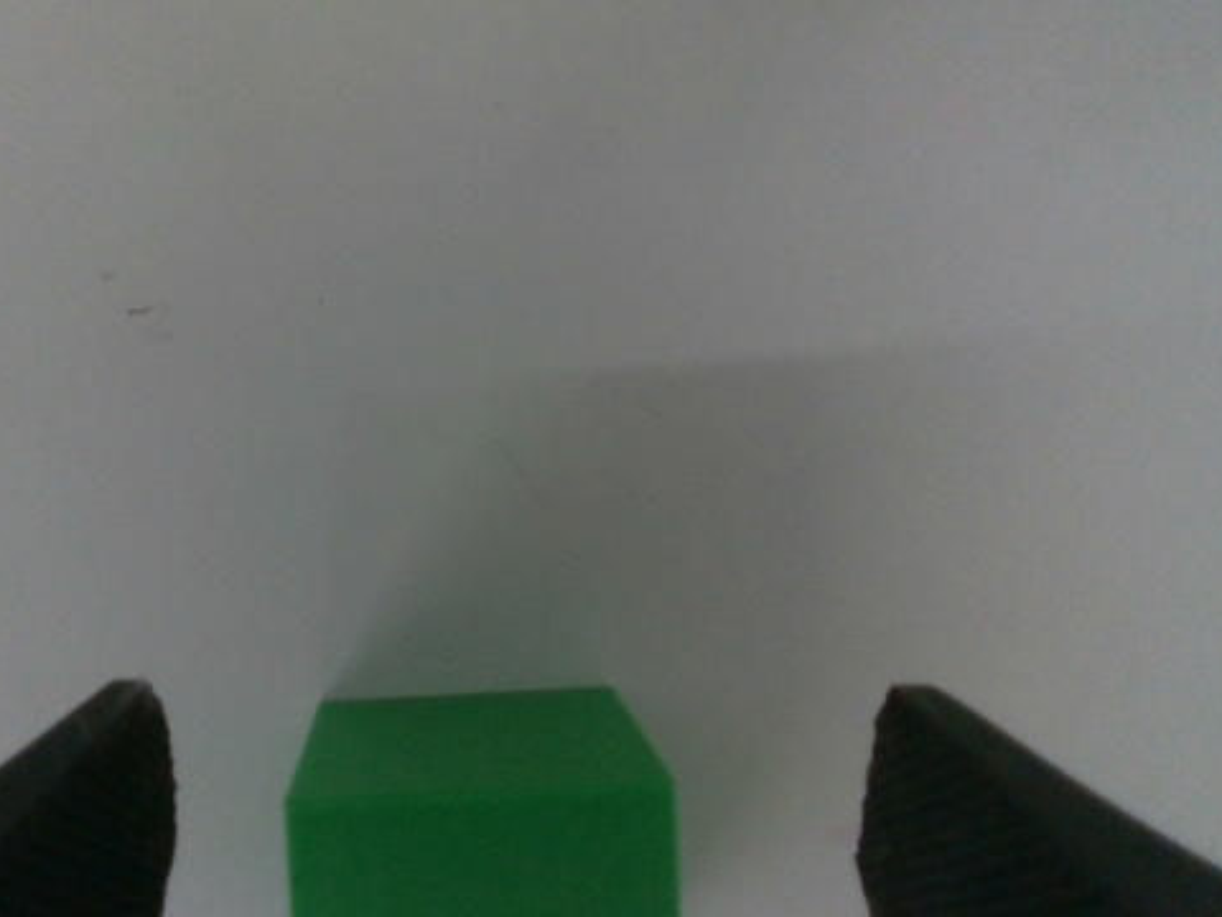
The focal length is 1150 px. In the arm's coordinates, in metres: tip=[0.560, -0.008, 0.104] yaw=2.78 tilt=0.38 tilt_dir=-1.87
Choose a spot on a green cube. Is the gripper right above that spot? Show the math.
Green cube: at (477, 801)
Where the gripper would land: (509, 658)
Gap right in the image ≈ -0.005 m
Gap up in the image ≈ -0.013 m
Image right, in the arm's axes = (cos(yaw), sin(yaw)) = (cos(2.78), sin(2.78)) = (-0.935, 0.354)
Image up, in the arm's axes = (-sin(yaw), cos(yaw)) = (-0.354, -0.935)
Move = gap right · image right + gap up · image up = -0.005 · (-0.935, 0.354) + (-0.013) · (-0.354, -0.935) = (0.009, 0.010) m
Goal = tip + move = (0.560, -0.008) + (0.009, 0.010) = (0.569, 0.002) m
Length of the move = √(0.009² + 0.010²) = 0.013 m
Lined up (within 0.02 m)? 0.013 < 0.02, so yes
